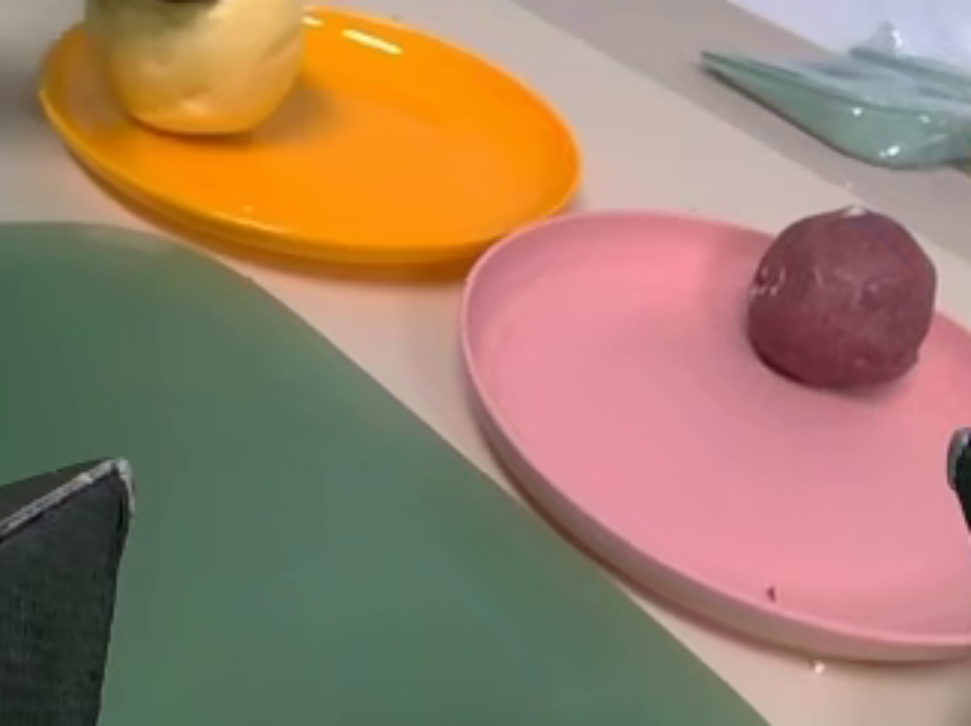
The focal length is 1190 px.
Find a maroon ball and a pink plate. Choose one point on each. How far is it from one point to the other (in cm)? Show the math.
Maroon ball: pixel (841, 303), depth: about 35.9 cm
Pink plate: pixel (596, 351), depth: about 37.2 cm
Offset in the image plane: about 7.4 cm
Depth offset = 37.2 - 35.9 = 1.3 cm
Straight-line distance = sqrt(offset in the image plane^2 + depth offset^2) = sqrt(7.4^2 + 1.3^2) = 7.5 cm
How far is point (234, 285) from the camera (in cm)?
35.5
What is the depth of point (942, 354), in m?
0.389
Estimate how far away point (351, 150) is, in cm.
45.1
